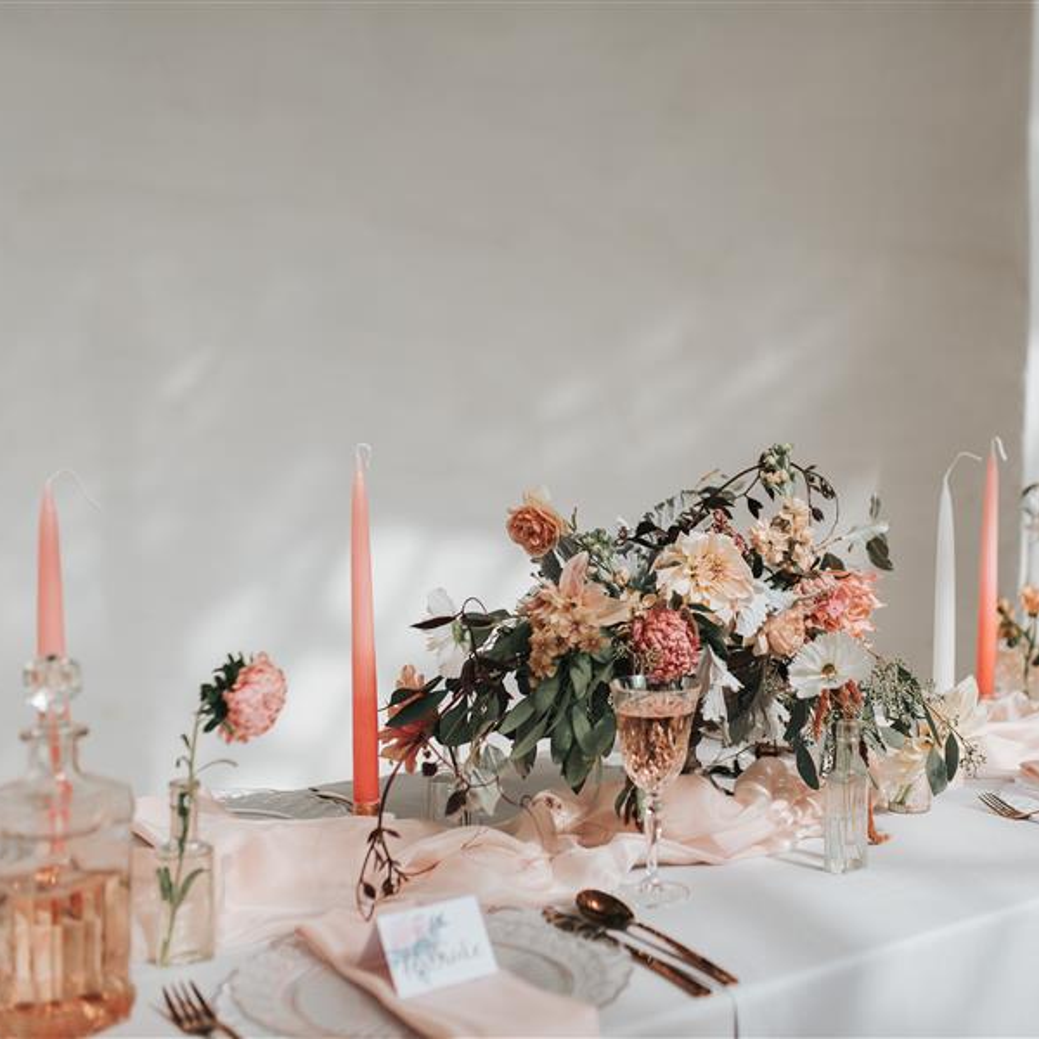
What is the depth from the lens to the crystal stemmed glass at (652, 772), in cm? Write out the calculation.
Opposite edges: (646, 677), (646, 905)
Actual size across the view ~ 20.7 cm
Size in the image = 905 - 677 = 228 px
Focal length ~ 1320 px
Depth = focal length * actual size / size in the image = 1320 * 20.7 / 228 = 119.8 cm
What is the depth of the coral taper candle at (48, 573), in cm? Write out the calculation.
Opposite edges: (50, 489), (49, 658)
Actual size across the view ~ 14.1 cm
Size in the image = sqrt((50 - 49)**2 + (658 - 489)**2) = 169 px
Depth = focal length * actual size / size in the image = 1320 * 14.1 / 169 = 110.1 cm
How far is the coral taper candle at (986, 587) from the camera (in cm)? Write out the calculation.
Opposite edges: (989, 447), (986, 699)
Actual size across the view ~ 34.4 cm
Size in the image = sqrt((989 - 986)**2 + (699 - 447)**2) = 252 px
Depth = focal length * actual size / size in the image = 1320 * 34.4 / 252 = 180.2 cm
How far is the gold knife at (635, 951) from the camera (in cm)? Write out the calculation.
Opposite edges: (543, 909), (711, 993)
Actual size across the view ~ 15.6 cm
Size in the image = sqrt((711 - 543)**2 + (993 - 909)**2) = 188 px
Depth = focal length * actual size / size in the image = 1320 * 15.6 / 188 = 109.5 cm
